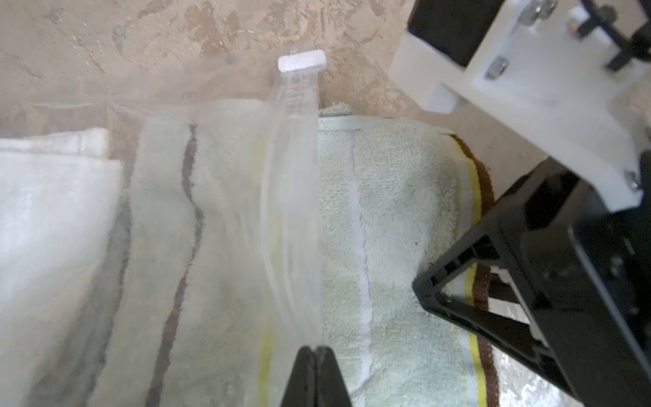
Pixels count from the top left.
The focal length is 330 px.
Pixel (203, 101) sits 10 inches from the camera.
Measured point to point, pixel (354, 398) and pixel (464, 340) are 2 inches apart.
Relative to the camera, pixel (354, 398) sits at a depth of 6 inches.
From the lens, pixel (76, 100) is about 10 inches away.
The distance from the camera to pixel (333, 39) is 10 inches.
